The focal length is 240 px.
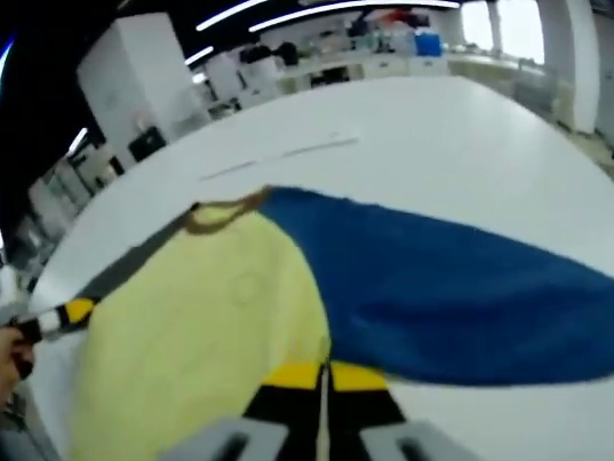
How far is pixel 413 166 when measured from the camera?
0.842 ft

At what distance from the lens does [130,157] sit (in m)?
2.272

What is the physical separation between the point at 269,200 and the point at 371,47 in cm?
576.5

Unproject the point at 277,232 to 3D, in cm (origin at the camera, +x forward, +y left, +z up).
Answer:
(22.4, 2.8, -0.2)

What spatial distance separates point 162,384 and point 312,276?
0.517 ft

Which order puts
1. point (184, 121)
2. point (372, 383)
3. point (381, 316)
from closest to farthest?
1. point (372, 383)
2. point (381, 316)
3. point (184, 121)

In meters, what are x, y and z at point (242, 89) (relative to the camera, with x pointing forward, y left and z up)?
(1.983, 0.628, 1.368)

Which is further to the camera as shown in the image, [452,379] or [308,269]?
[308,269]

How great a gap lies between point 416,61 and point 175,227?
228.2 centimetres

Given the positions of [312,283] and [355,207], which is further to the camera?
[355,207]

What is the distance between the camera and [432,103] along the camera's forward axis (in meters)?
0.422

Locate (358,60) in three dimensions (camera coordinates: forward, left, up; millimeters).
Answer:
(1727, -429, 1545)

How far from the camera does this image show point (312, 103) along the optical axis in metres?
0.626

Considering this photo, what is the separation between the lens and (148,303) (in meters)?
0.214

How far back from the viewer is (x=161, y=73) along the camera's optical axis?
1.997 m

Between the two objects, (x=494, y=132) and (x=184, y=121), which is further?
(x=184, y=121)

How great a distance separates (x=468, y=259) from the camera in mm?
147

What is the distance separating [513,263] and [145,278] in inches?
14.90

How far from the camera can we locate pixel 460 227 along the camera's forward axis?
0.562ft

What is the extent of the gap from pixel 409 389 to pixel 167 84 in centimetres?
322.2

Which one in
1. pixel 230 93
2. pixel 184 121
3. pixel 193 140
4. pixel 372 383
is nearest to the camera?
pixel 372 383

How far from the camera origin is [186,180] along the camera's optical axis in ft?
1.526

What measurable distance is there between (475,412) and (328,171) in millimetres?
288
